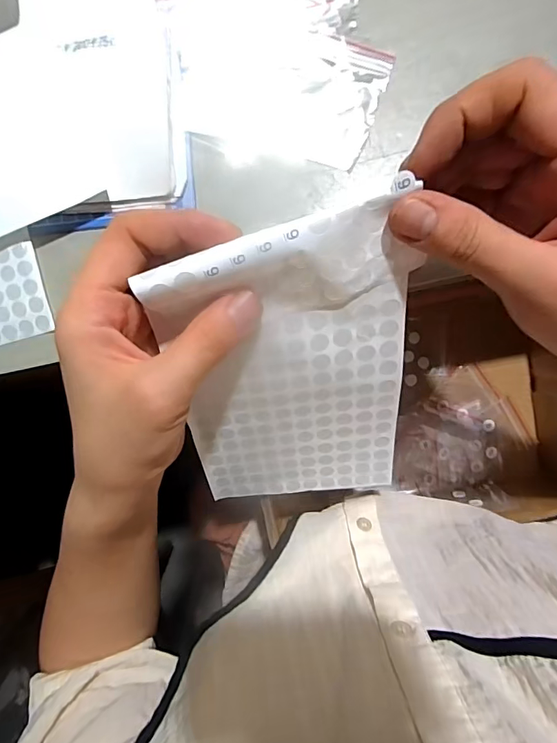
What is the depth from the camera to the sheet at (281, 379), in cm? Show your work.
Edges: (392, 178), (390, 484)
Physical size across the line of sight ≈ 17.1 cm
Size in pixels = √((392 − 390)² + (484 − 178)²) = 306 px
Focal length ≈ 450 px
Depth = focal length × physical size ÷ size in pixels = 450 × 17.1 ÷ 306 = 25.1 cm
